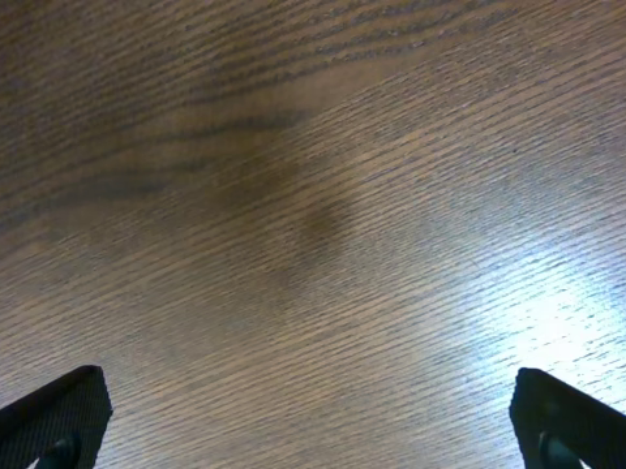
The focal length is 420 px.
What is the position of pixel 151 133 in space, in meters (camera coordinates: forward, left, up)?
(0.145, 0.056, 0.035)

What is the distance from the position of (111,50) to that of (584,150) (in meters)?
0.16

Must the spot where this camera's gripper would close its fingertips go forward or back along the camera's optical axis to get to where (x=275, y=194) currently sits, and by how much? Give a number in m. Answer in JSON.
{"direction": "forward", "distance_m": 0.053}

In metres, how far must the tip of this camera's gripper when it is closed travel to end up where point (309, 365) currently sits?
0.07

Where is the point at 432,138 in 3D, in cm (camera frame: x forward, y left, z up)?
(14.3, -4.0, 3.2)

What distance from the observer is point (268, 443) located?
0.17 m

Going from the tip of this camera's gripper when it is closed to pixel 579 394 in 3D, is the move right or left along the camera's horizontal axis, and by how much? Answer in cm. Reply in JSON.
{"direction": "right", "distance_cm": 5.1}

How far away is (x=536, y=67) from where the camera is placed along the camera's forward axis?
0.454ft

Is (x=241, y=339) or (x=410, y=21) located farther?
(x=241, y=339)

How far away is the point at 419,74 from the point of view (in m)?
0.14

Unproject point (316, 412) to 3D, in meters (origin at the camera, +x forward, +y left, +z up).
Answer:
(0.164, -0.001, -0.069)

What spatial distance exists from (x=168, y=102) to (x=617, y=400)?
0.646 ft

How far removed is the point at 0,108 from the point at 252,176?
91 mm

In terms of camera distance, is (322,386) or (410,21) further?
(322,386)

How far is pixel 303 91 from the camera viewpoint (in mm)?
141

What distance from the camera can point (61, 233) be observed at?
0.15m

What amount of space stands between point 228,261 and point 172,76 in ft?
0.22

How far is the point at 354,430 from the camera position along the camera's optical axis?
165 mm

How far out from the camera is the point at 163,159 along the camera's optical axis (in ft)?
0.48

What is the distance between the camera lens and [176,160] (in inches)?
5.76

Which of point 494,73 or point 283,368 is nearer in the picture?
point 494,73

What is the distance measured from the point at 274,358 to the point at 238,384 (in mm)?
18

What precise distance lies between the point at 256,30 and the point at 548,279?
0.436ft

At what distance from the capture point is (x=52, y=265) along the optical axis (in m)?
0.15

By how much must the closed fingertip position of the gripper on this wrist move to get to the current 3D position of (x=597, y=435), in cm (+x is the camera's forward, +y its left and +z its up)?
(-2.6, -4.8, 0.2)
